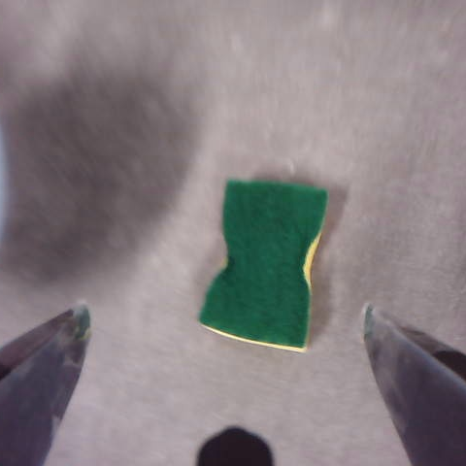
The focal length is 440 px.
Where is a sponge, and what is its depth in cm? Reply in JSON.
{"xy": [257, 300], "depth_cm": 26.1}
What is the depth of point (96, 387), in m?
0.306
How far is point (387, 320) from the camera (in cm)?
11.8
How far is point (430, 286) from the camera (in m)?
0.271
